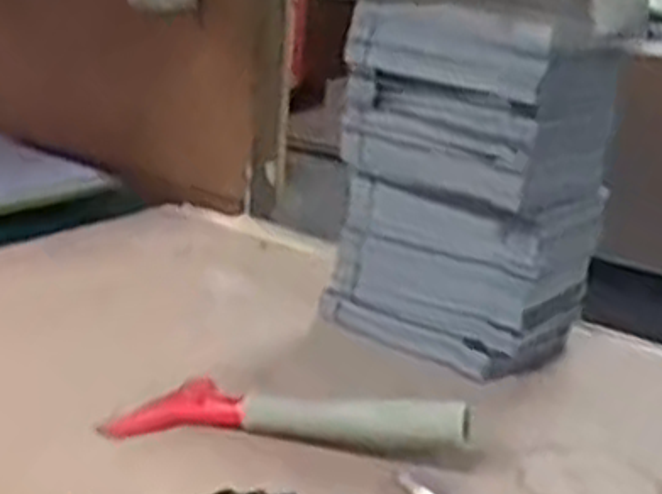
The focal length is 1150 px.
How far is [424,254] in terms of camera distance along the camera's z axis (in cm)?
86.3

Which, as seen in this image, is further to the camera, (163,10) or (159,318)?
(163,10)

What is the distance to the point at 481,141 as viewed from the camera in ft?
2.619

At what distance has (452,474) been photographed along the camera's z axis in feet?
2.197

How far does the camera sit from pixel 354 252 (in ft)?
2.944

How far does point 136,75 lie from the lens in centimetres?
137.2

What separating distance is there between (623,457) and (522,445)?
0.215 ft

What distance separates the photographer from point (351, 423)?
685 millimetres

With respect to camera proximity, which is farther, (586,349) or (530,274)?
(586,349)

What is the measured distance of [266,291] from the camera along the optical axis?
962 millimetres

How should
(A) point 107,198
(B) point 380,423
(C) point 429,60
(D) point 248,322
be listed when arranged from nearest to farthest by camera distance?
(B) point 380,423
(C) point 429,60
(D) point 248,322
(A) point 107,198

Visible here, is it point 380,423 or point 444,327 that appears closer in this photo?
point 380,423

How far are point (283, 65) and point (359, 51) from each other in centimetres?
36.4

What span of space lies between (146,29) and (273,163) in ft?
0.818

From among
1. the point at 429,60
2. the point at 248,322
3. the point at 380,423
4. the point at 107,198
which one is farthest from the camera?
the point at 107,198

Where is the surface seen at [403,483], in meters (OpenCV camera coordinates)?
(0.042, 0.137, 0.657)

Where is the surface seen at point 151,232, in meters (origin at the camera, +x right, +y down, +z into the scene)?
(-0.163, -0.012, 1.076)

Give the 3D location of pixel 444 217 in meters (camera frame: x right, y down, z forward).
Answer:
(0.083, -0.022, 0.841)

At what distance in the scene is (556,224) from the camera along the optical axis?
817mm

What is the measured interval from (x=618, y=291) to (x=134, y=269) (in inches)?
39.49

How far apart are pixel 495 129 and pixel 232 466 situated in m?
0.291

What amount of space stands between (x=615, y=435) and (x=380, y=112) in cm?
29.4

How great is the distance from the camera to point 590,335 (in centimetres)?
93.3
